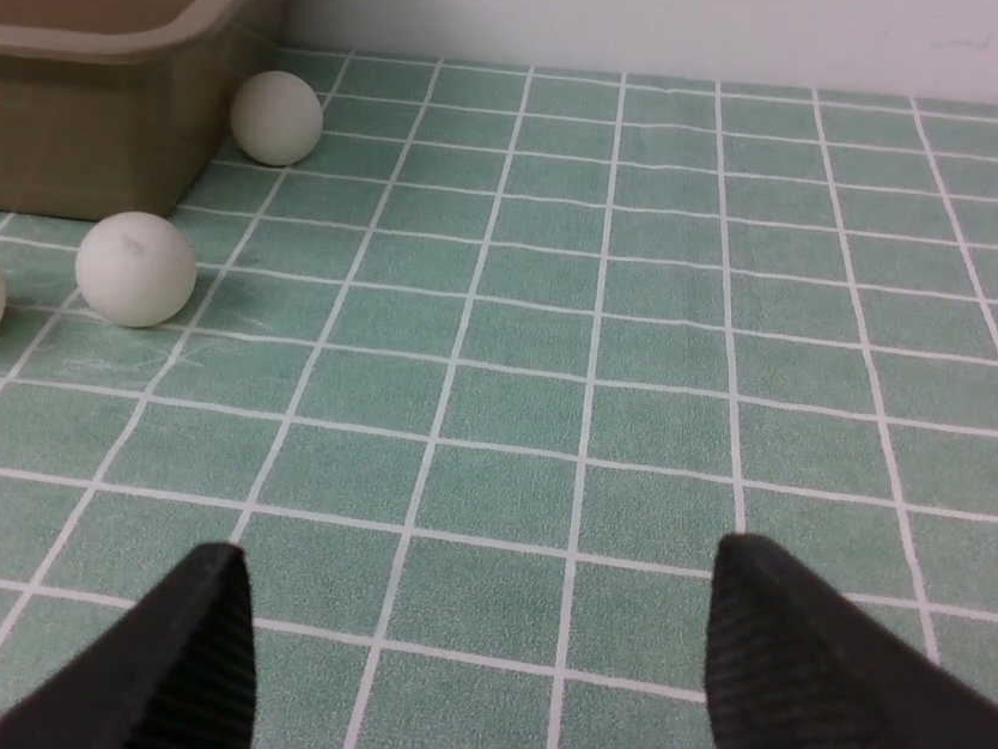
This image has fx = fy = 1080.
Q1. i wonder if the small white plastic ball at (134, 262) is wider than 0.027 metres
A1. Yes.

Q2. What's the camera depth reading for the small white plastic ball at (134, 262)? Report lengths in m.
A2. I'd estimate 0.357 metres.

